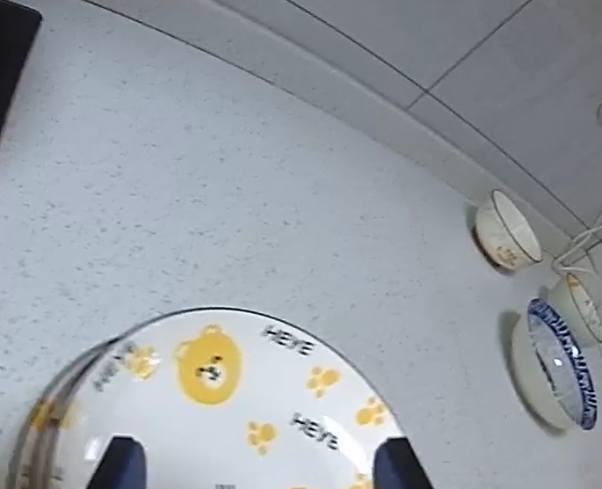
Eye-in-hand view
Depth-wise, of the point at <10, 282> and the point at <159, 41>, the nearer is the point at <10, 282>.
Along the camera's viewing axis, the point at <389, 295> is 47 centimetres out.
Comparing how far the point at <381, 93> and the point at <366, 258> are from the camera, the farther is the point at <381, 93>.
